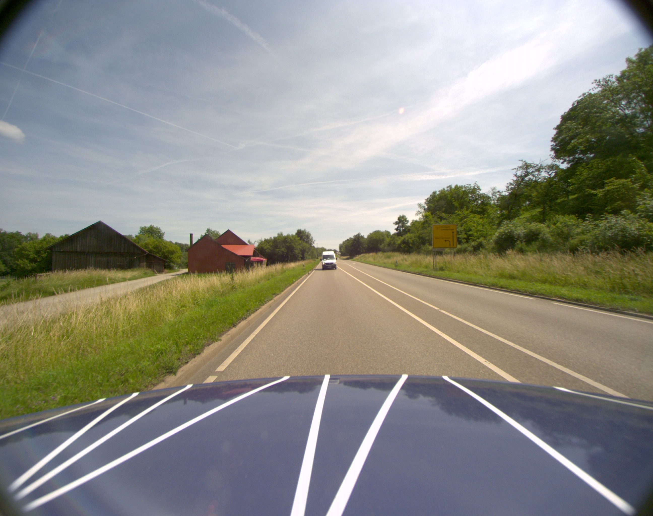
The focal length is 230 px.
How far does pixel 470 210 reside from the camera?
4537 centimetres

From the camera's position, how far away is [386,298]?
9191 millimetres

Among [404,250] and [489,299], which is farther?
[404,250]

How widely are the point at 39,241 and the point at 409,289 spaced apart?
61775 mm

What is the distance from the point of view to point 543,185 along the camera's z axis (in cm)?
3665

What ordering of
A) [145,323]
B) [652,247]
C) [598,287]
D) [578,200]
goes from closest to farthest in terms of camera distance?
[145,323]
[598,287]
[652,247]
[578,200]

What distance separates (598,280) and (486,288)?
3713 millimetres

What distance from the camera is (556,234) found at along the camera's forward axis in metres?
20.4

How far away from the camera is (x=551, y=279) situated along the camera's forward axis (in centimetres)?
970

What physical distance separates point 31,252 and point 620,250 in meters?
67.6

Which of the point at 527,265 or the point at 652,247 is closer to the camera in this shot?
the point at 527,265

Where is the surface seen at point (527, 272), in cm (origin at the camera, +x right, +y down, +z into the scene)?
(985, 58, 1129)

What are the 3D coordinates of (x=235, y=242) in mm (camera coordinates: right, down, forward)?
(-20795, -4110, 51573)

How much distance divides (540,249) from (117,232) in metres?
57.8

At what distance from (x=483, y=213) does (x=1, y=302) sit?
62988mm

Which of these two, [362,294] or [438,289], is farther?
[438,289]

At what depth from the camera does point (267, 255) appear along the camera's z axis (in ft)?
212

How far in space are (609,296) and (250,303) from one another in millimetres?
11646

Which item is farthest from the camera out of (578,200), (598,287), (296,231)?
(296,231)

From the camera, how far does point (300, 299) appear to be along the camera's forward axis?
939 cm

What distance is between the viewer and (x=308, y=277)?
20790mm

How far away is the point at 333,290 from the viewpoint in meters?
11.8

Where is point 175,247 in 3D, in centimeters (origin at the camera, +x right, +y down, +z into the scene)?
(-3553, -303, 5363)
